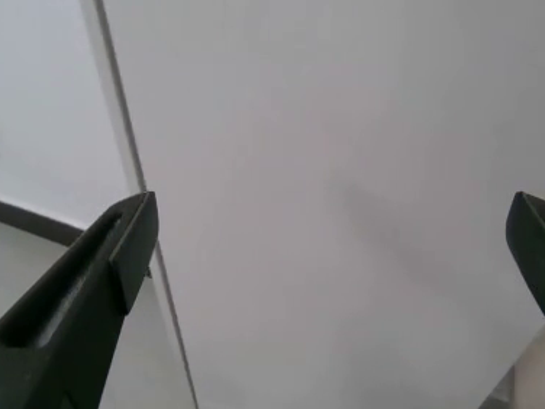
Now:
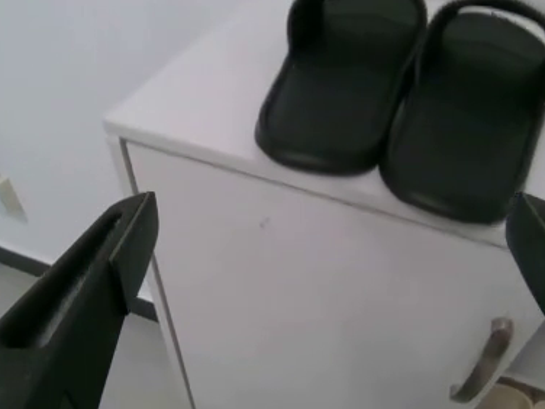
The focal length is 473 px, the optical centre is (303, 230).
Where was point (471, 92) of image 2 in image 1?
out of view
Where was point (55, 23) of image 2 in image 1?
out of view
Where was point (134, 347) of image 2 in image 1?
hidden
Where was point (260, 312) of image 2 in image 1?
[274, 89]
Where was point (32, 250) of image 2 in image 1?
[7, 194]
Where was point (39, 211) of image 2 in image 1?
[11, 139]
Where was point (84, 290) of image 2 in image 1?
on the gripper
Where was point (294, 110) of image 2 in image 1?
out of view
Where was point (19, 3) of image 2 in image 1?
out of view
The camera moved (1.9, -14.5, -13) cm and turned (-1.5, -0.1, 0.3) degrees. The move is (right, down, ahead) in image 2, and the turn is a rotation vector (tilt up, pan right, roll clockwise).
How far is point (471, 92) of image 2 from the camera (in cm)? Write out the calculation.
Match in image 1: out of view, so can't triangulate
Depth: about 29.4 cm
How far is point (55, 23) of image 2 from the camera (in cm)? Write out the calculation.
Match in image 1: out of view, so can't triangulate
Depth: about 65.3 cm
